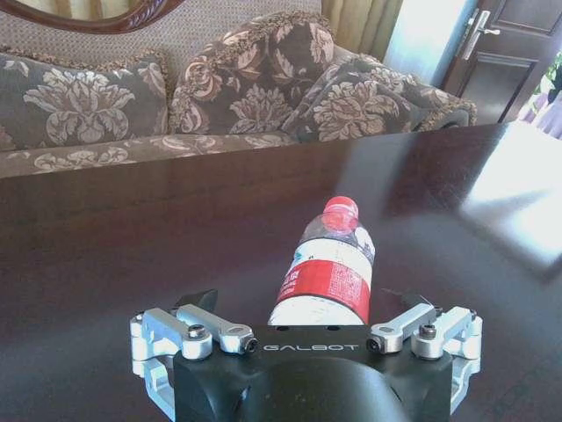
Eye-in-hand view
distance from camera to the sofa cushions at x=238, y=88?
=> approx. 133.8 cm
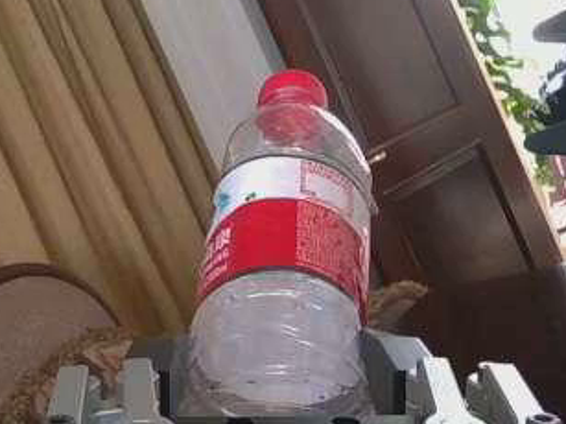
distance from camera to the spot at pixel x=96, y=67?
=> approx. 283.2 cm
